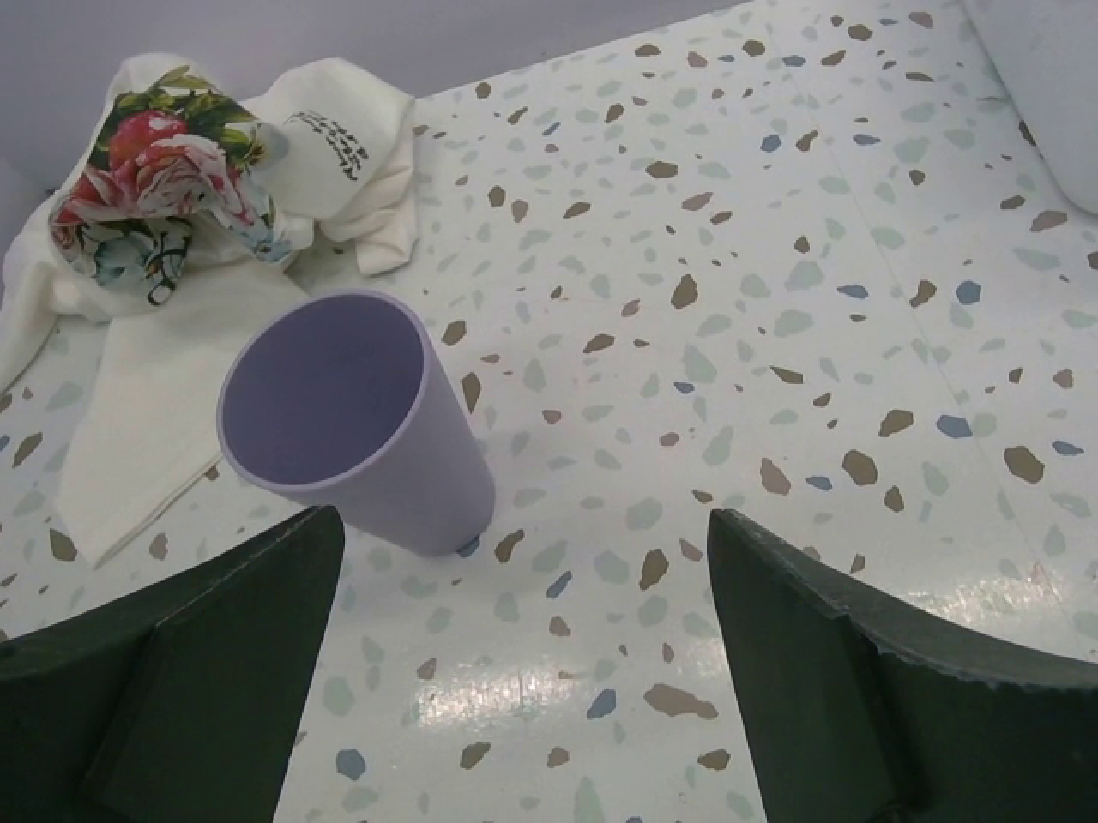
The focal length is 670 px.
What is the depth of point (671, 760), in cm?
27.9
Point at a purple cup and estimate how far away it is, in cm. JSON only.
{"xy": [340, 412], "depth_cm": 30.9}
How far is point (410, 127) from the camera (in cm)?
47.1
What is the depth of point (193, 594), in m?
0.093
